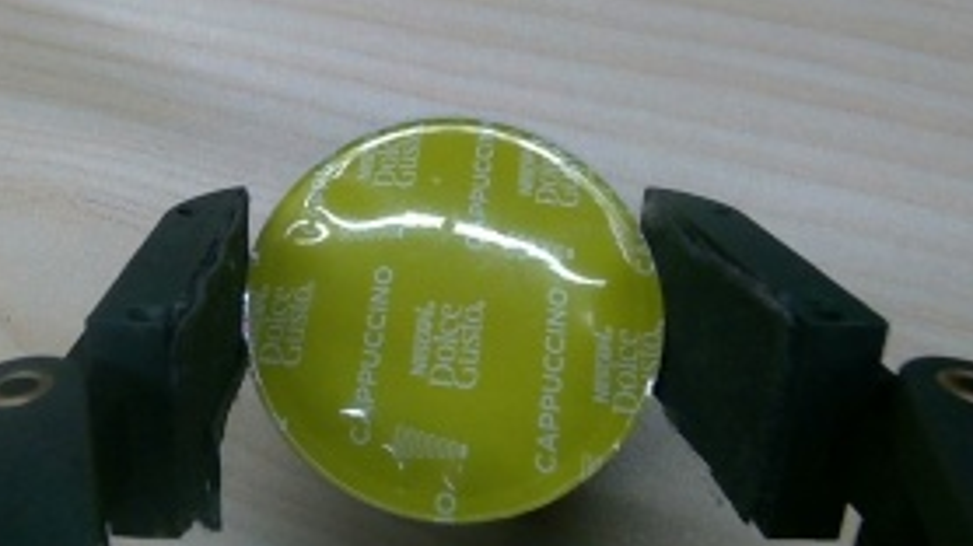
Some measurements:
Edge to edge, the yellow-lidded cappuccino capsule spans 44 mm.
